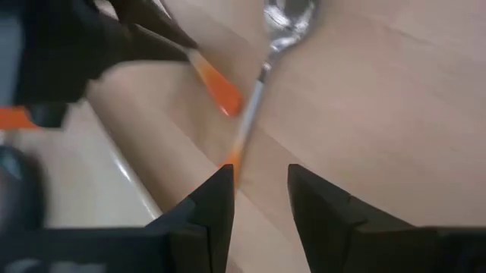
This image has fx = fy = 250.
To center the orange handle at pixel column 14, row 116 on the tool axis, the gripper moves 28.9 cm left and 2.8 cm down.
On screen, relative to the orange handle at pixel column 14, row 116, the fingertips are lower.
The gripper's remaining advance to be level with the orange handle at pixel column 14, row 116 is 19.2 cm.
